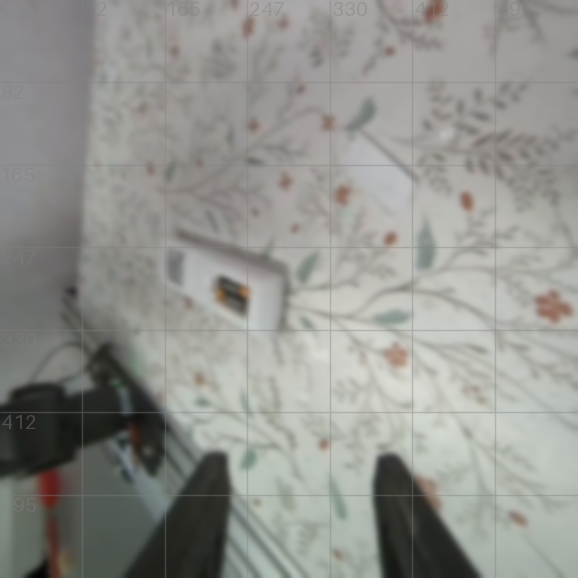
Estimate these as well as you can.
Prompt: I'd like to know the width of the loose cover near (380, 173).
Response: The true width of the loose cover near (380, 173) is 25 mm.

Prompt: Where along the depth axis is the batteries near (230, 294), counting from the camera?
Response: The camera is separated from the batteries near (230, 294) by 316 mm.

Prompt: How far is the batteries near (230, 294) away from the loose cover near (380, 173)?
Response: The direct distance between the batteries near (230, 294) and the loose cover near (380, 173) works out to 154 mm.

